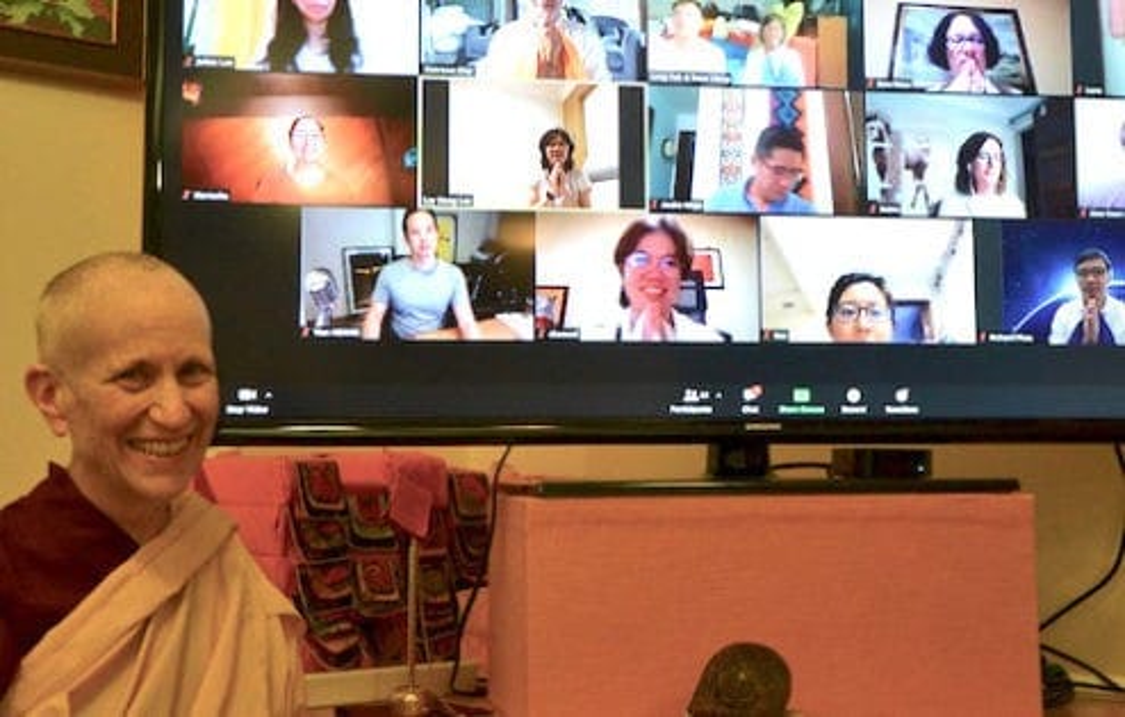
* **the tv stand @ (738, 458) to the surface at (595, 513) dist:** 24 cm
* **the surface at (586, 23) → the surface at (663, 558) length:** 58 cm
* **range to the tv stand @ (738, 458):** 202 cm
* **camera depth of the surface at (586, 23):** 203 cm
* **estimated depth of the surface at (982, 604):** 191 cm
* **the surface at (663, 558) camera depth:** 186 cm
